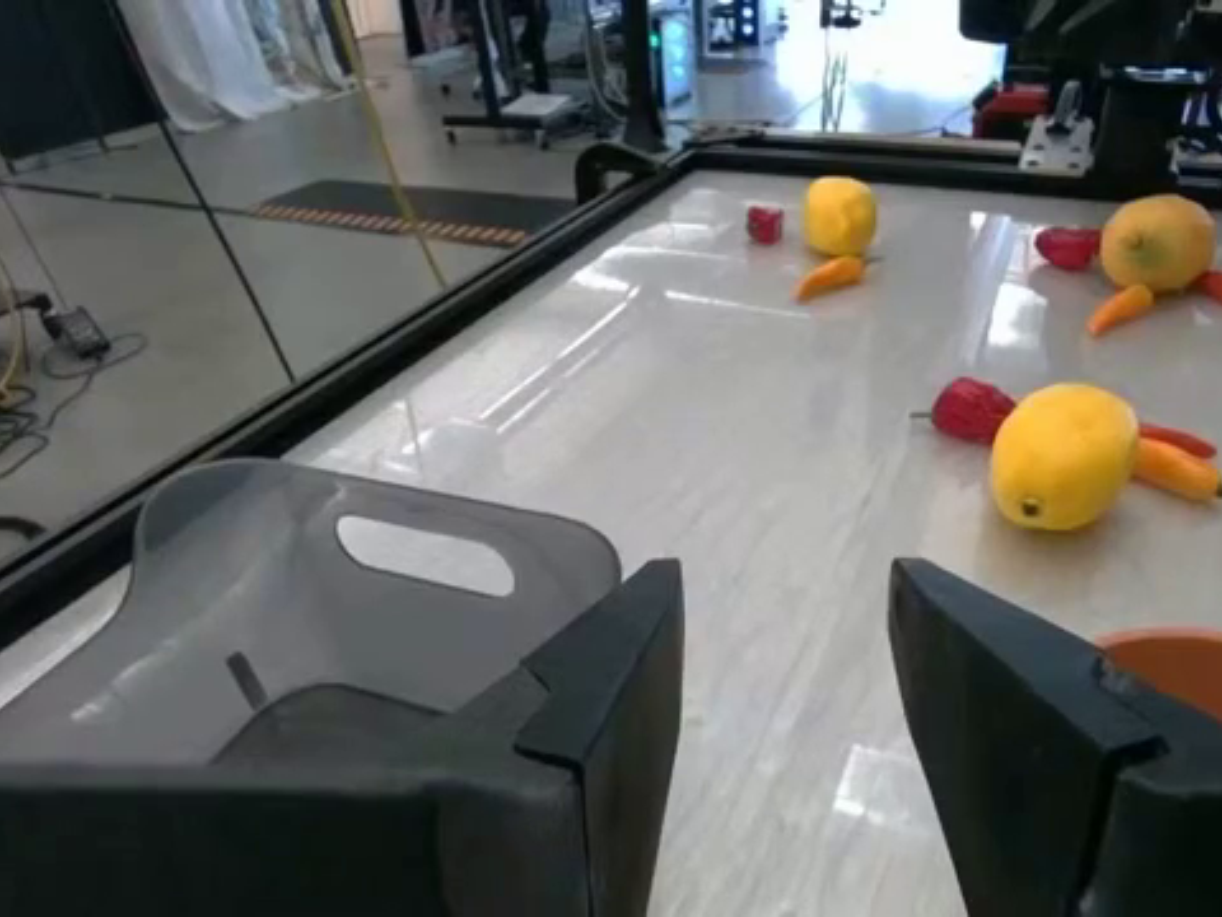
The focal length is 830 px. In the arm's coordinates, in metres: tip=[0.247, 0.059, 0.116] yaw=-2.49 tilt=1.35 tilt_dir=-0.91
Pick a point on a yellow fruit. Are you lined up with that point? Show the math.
Yellow fruit: pixel (1067, 436)
Where the gripper would land if lowered straight down: below the picture
Error right in the picture ~ 0.113 m
Error up in the picture ~ 0.173 m
Picture right, in the arm's axes = (cos(yaw), sin(yaw)) = (cos(-2.49), sin(-2.49)) = (-0.795, -0.606)
Picture up, in the arm's axes = (-sin(yaw), cos(yaw)) = (0.606, -0.795)
Move = error right * picture right + error up * picture up = 0.113 * (-0.795, -0.606) + 0.173 * (0.606, -0.795) = (0.015, -0.206) m
Goal = tip + move = (0.247, 0.059) + (0.015, -0.206) = (0.262, -0.147) m
Distance to move = sqrt(0.015**2 + (-0.206)**2) = 0.207 m
Lined up (within 0.02 m)? 0.207 >= 0.02, so no
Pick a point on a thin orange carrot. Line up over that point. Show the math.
Thin orange carrot: pixel (1129, 304)
Where the gripper would land if lowered straight down: below the picture
Error right in the picture ~ 0.217 m
Error up in the picture ~ 0.357 m
Picture right, in the arm's axes = (cos(yaw), sin(yaw)) = (cos(-2.49), sin(-2.49)) = (-0.795, -0.606)
Picture up, in the arm's axes = (-sin(yaw), cos(yaw)) = (0.606, -0.795)
Move = error right * picture right + error up * picture up = 0.217 * (-0.795, -0.606) + 0.357 * (0.606, -0.795) = (0.044, -0.415) m
Goal = tip + move = (0.247, 0.059) + (0.044, -0.415) = (0.291, -0.356) m
Distance to move = sqrt(0.044**2 + (-0.415)**2) = 0.417 m
Already lined up (within 0.02 m)? 0.417 >= 0.02, so no
